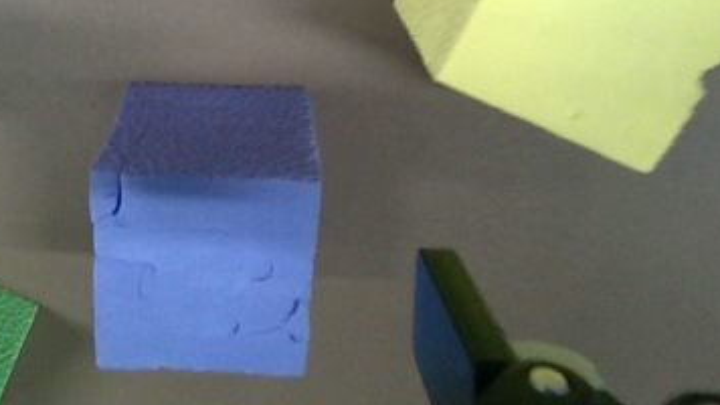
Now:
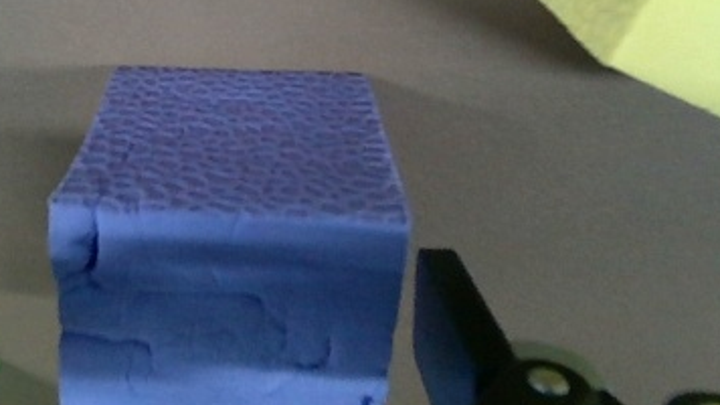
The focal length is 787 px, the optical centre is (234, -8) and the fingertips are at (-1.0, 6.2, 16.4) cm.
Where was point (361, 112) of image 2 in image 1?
[299, 113]
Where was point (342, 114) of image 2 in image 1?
[287, 114]
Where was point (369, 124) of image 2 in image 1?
[304, 121]
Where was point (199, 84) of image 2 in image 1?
[188, 94]
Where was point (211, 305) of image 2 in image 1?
[195, 237]
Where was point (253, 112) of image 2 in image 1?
[225, 113]
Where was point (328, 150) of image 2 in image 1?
[274, 138]
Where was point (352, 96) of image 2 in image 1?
[295, 102]
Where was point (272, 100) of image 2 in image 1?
[238, 105]
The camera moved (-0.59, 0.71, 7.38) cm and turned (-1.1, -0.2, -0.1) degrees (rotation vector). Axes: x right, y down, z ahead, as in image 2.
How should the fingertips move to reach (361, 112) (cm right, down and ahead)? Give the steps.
Same point in image 1: (299, 113)
Lens distortion: small
With the camera's turn undone = (299, 113) rotated by (1.1, 0.2, 0.1) degrees = (301, 98)
Parallax in x = 301 − 361 = -60 px
Pixels from centre = 301 − 234 = 67 px
Depth = (focal length × move right − pixels from centre × move ahead) / parallax = (787 × (-0.59) − 67 × 7.38) / (-60) = (-464.33 − 494.46) / (-60) = -958.79 / (-60) = 16.0 cm
Right of the camera = (x − centre x) × depth / focal length = (361 − 234) × 16.0 / 787 = 2.6 cm
Down from the camera = (y − centre y) × depth / focal length = (112 − (-8)) × 16.0 / 787 = 2.4 cm
Offset = (right, down, depth) − fingertips = (2.6, 2.4, 16.0) − (-1.0, 6.2, 16.4) = (3.6, -3.8, -0.4) cm
Between the fingers? no
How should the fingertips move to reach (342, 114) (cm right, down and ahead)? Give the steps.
Same point in image 1: (287, 114)
Lens distortion: small
With the camera's turn undone = (287, 114) rotated by (1.1, 0.2, 0.1) degrees = (289, 99)
Parallax in x = 289 − 342 = -53 px
Pixels from centre = 289 − 234 = 55 px
Depth = (focal length × move right − pixels from centre × move ahead) / parallax = (787 × (-0.59) − 55 × 7.38) / (-53) = (-464.33 − 405.9) / (-53) = -870.23 / (-53) = 16.4 cm
Right of the camera = (x − centre x) × depth / focal length = (342 − 234) × 16.4 / 787 = 2.3 cm
Down from the camera = (y − centre y) × depth / focal length = (114 − (-8)) × 16.4 / 787 = 2.5 cm
Offset = (right, down, depth) − fingertips = (2.3, 2.5, 16.4) − (-1.0, 6.2, 16.4) = (3.3, -3.7, 0.0) cm
Between the fingers? no
